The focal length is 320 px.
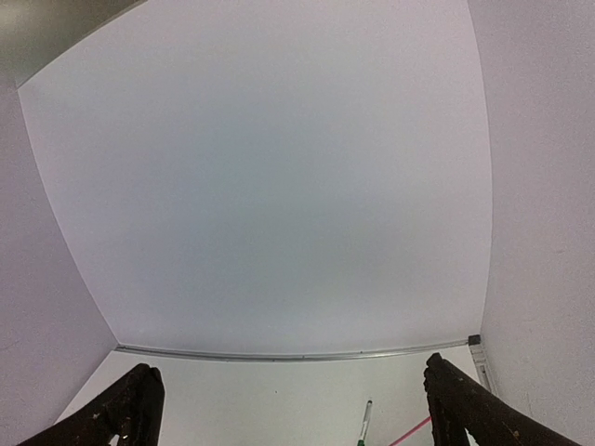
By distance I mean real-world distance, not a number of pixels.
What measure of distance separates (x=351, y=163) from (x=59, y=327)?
0.949 metres

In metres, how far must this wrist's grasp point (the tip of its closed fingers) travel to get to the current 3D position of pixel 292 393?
0.677

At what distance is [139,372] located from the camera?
82 mm

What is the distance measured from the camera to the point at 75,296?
0.861 m

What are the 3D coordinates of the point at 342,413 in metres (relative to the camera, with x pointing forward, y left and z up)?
(0.593, -0.109, -0.404)

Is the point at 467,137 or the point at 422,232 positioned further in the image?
the point at 422,232

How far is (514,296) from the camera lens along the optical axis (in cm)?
47.3

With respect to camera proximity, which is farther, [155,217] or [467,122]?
[155,217]

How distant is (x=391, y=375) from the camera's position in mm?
655

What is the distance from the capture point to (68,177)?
743 millimetres

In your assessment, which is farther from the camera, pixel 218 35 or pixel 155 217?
pixel 155 217

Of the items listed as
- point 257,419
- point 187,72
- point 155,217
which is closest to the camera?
point 187,72

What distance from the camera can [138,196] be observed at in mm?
713

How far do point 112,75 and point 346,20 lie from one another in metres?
0.517

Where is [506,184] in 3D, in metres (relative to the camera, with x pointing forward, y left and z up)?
(0.466, -0.372, 0.068)

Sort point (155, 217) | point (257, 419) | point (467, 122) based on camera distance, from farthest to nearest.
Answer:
point (155, 217) > point (257, 419) > point (467, 122)

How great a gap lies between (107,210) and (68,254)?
0.934 feet

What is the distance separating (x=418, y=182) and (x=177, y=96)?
508 millimetres

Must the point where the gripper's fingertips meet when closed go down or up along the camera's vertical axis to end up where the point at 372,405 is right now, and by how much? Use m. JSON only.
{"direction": "down", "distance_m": 0.336}

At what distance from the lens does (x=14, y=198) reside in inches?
26.55

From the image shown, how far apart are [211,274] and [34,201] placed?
605 millimetres

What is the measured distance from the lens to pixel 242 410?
2.147 feet

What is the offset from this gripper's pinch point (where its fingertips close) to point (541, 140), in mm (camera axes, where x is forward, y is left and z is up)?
(228, -326, 160)

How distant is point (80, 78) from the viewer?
614 millimetres

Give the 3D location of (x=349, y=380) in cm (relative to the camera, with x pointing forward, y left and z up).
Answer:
(67.7, -13.5, -36.5)

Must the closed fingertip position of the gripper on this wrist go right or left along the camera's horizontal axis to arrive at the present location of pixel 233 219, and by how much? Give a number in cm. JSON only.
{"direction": "left", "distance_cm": 12.6}

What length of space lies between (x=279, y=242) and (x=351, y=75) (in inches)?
14.54
